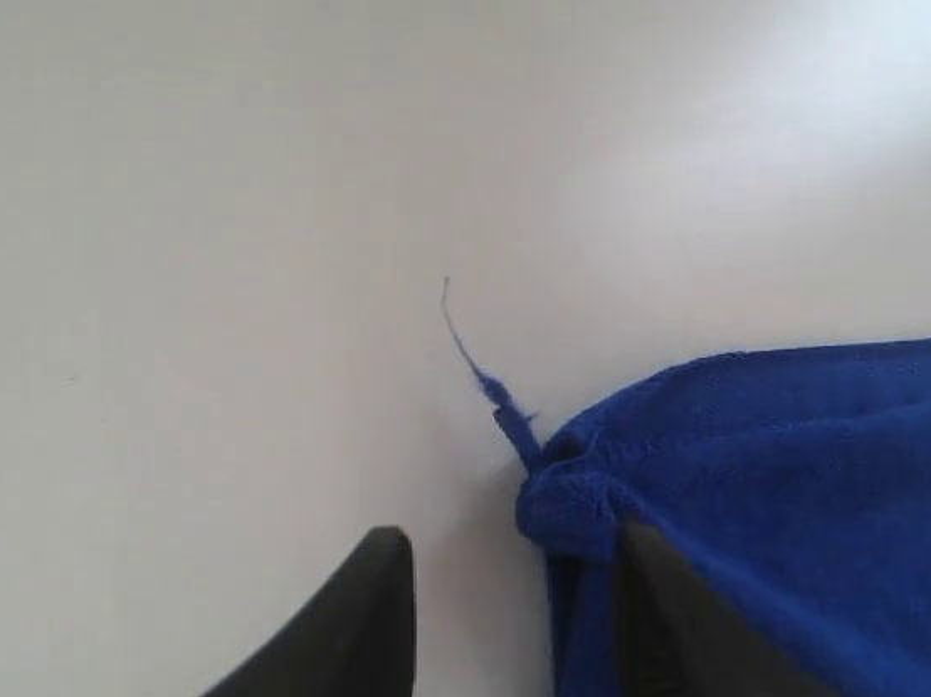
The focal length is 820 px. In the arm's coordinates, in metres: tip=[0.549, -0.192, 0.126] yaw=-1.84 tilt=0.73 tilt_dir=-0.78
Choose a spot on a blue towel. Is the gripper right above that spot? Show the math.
Blue towel: at (849, 491)
Where the gripper would land: (336, 585)
Offset right in the image ≈ 0.157 m
Offset up in the image ≈ 0.031 m
Image right, in the arm's axes = (cos(yaw), sin(yaw)) = (cos(-1.84), sin(-1.84)) = (-0.266, -0.964)
Image up, in the arm's axes = (-sin(yaw), cos(yaw)) = (0.964, -0.266)
Move = offset right × image right + offset up × image up = 0.157 × (-0.266, -0.964) + 0.031 × (0.964, -0.266) = (-0.012, -0.160) m
New position = tip + move = (0.549, -0.192) + (-0.012, -0.160) = (0.537, -0.352) m
Distance to move = √((-0.012)² + (-0.160)²) = 0.160 m
Lined up (within 0.02 m)? 0.160 ≥ 0.02, so no
